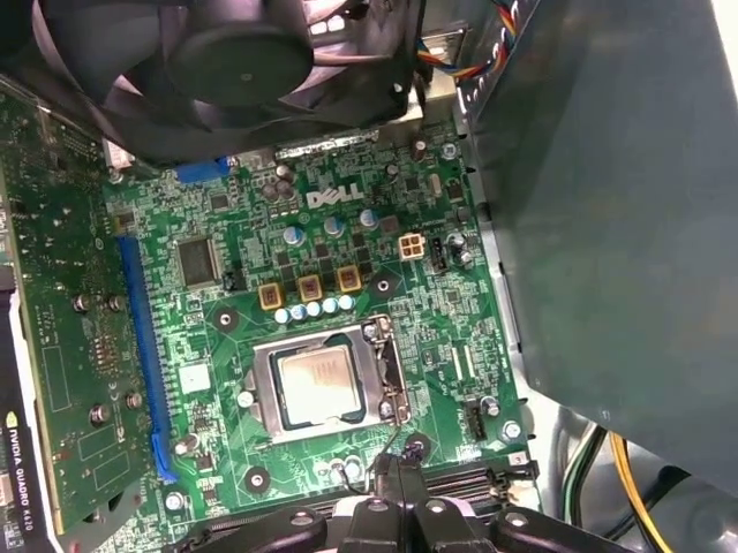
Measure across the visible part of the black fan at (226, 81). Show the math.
Real span: about 10.2 cm
Opposite edges: (22, 81), (411, 81)
Apparent span = 411 - 22 = 389 px
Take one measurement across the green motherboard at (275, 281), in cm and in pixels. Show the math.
Real span: about 17.8 cm
Opposite edges: (30, 334), (481, 238)
Apparent span = sqrt((481 - 30)^2 + (334 - 238)^2) = 461 px
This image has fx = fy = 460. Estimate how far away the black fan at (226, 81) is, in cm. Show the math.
Depth = focal length * real span / apparent span = 460 * 10.2 / 389 = 12.1 cm
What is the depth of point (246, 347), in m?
0.212
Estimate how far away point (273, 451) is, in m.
0.209
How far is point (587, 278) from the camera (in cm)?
13.6
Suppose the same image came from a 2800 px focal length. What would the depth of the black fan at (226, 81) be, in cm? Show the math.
Depth = focal length * real span / apparent span = 2800 * 10.2 / 389 = 73.4 cm
